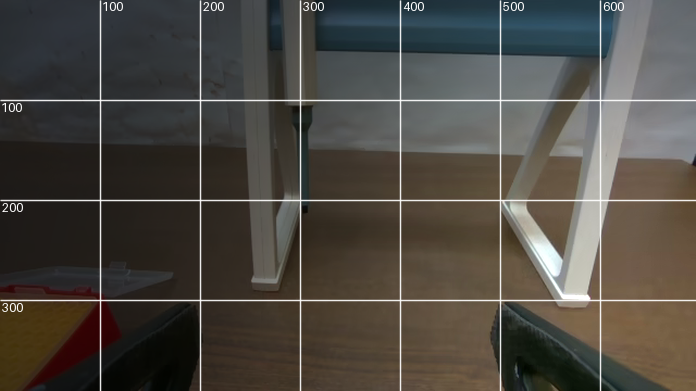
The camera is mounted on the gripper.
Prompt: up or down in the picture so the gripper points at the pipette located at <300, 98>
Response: Head up to aim at the pipette located at <300, 98>.

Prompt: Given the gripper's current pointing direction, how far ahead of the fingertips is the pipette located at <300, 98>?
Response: About 186 mm.

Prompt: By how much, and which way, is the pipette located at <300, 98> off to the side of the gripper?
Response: 36 mm left.

